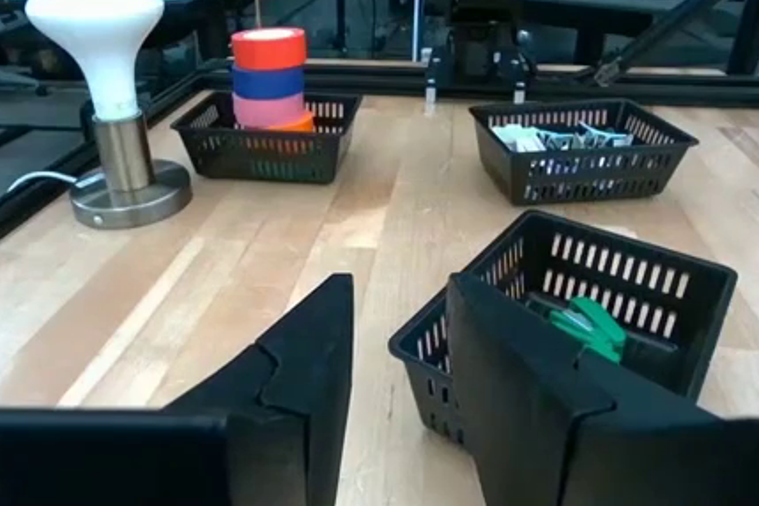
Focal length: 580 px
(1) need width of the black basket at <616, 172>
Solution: roughly 159 millimeters
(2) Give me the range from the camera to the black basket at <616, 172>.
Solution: roughly 453 millimeters
